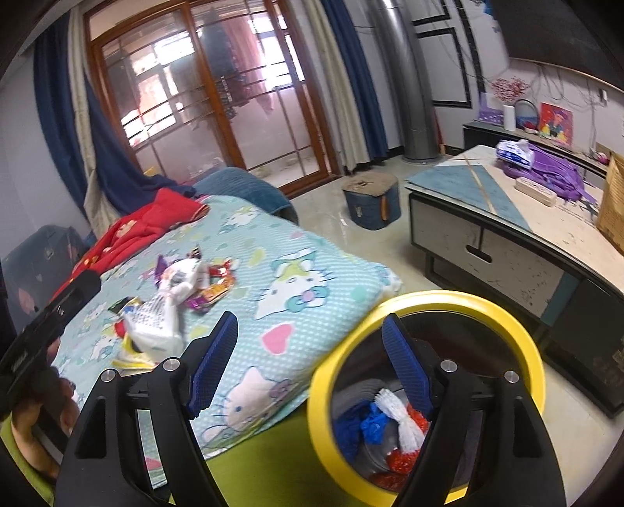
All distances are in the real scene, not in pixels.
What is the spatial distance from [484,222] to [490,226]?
0.074 ft

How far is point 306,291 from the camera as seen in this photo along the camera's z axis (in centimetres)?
27.6

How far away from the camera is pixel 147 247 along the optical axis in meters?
0.592

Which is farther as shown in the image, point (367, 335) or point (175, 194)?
point (175, 194)

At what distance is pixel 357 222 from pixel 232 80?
1.555m

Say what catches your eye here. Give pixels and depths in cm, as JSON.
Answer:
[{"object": "yellow-rimmed bin", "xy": [429, 302], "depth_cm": 28.3}, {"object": "white bag", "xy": [164, 312], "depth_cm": 24.4}, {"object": "small blue stool", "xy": [371, 203], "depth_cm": 124.6}, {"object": "low table", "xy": [488, 242], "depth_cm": 56.0}]

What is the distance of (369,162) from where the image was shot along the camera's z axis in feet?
7.148

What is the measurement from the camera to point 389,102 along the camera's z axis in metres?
1.925

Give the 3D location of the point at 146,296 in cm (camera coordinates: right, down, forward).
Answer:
(-31.5, 7.8, 37.7)

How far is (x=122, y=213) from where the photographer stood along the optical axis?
3.598 feet

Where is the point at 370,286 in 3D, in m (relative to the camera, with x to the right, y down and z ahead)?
(0.072, 0.036, 0.276)

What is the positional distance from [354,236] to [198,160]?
54.44 inches

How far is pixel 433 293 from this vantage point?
287mm

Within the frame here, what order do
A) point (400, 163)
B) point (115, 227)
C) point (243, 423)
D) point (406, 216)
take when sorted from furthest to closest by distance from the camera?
point (400, 163), point (406, 216), point (115, 227), point (243, 423)

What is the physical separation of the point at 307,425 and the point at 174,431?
250 mm

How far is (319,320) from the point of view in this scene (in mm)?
246

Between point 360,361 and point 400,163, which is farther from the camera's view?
point 400,163

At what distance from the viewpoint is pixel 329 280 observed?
0.288 metres
